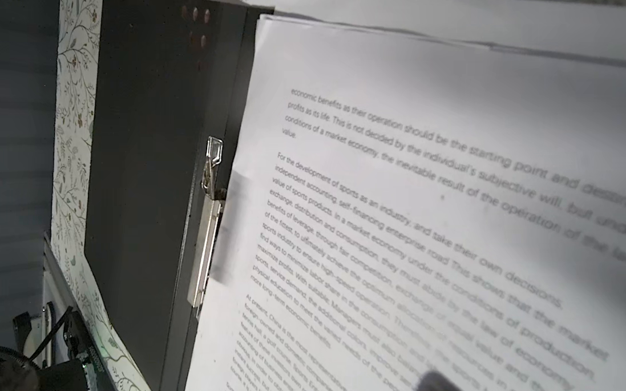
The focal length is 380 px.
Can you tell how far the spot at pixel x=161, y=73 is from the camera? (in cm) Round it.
28 cm
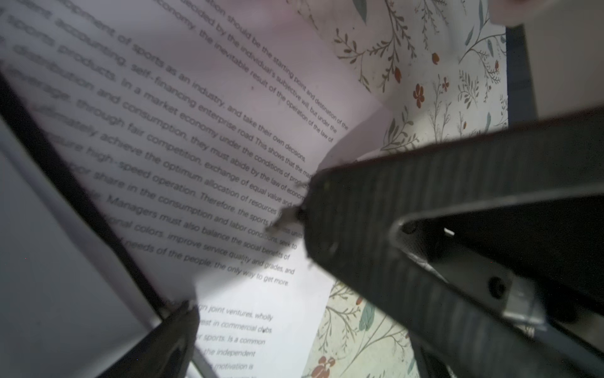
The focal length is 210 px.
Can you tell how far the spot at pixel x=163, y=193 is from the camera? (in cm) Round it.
9 cm
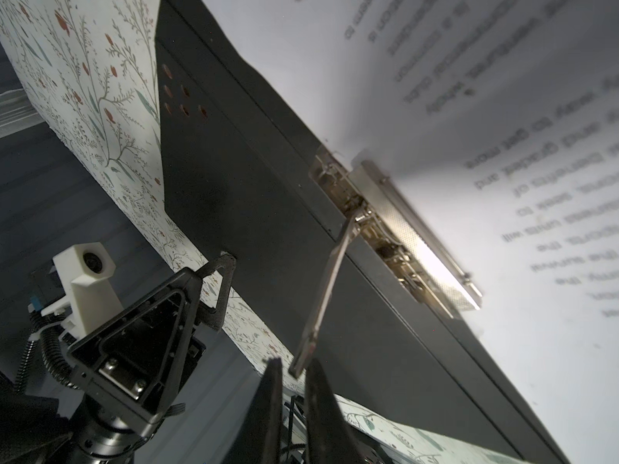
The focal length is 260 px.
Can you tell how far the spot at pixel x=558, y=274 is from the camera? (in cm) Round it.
9 cm
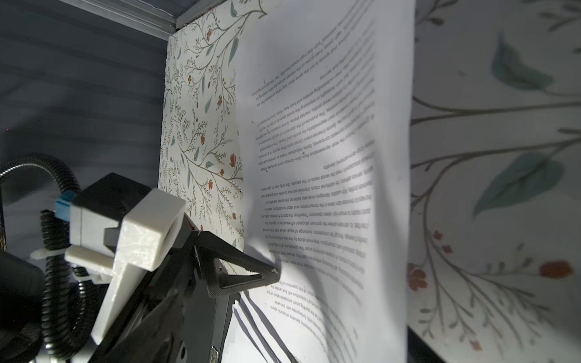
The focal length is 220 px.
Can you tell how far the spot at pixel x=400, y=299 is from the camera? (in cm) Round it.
13 cm
